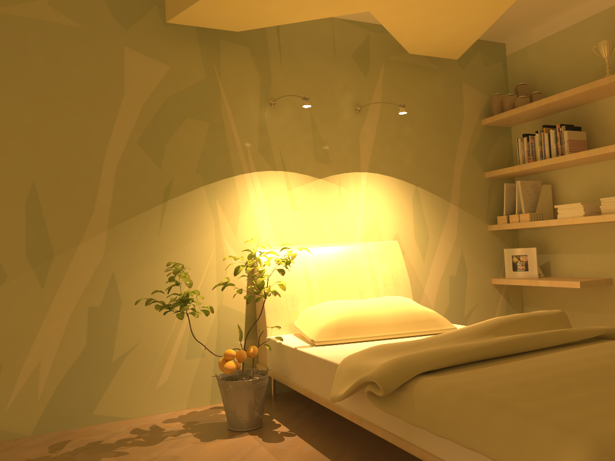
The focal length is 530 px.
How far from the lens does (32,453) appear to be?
95.8 inches

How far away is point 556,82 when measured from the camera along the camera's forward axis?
12.4 feet

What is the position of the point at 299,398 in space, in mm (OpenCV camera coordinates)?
(-47, 979, 3096)

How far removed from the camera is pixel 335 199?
137 inches

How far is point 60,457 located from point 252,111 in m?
2.10

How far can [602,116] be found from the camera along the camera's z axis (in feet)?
11.3

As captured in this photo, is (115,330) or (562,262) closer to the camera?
(115,330)

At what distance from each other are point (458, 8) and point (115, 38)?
6.27 feet

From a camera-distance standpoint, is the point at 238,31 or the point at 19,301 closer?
the point at 19,301

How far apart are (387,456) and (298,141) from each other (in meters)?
1.96

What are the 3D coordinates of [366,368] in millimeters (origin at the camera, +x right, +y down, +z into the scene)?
(219, 509, 1968)

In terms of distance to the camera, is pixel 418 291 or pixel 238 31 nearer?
pixel 238 31

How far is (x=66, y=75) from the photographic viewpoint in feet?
9.33

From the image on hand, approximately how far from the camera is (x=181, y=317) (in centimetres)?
261

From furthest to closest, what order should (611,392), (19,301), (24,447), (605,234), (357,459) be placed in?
(605,234), (19,301), (24,447), (357,459), (611,392)

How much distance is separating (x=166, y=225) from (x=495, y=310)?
2.50m

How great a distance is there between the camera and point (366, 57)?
3.64 m

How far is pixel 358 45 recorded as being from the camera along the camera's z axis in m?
3.62

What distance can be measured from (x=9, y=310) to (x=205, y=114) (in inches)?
58.5

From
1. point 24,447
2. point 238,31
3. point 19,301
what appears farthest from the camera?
point 238,31

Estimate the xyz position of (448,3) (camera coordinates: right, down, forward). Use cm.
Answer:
(77, -123, 289)

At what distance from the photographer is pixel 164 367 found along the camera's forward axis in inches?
117

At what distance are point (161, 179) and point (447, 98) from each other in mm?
2171
